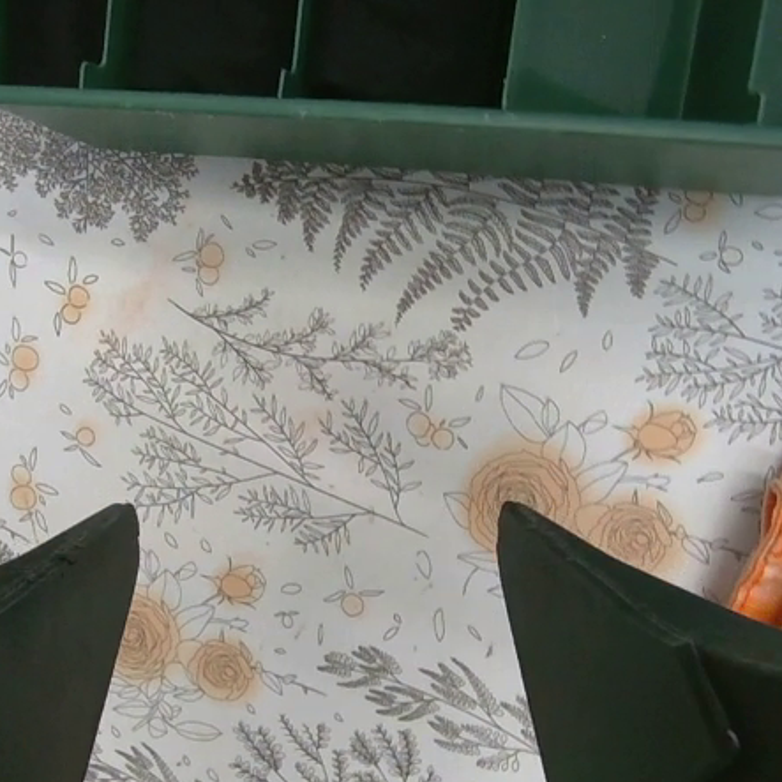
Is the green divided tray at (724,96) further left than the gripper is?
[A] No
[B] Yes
A
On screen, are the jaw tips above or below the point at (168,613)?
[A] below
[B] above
B
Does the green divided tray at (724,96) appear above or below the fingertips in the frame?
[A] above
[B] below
A
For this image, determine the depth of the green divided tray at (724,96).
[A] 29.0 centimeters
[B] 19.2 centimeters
B
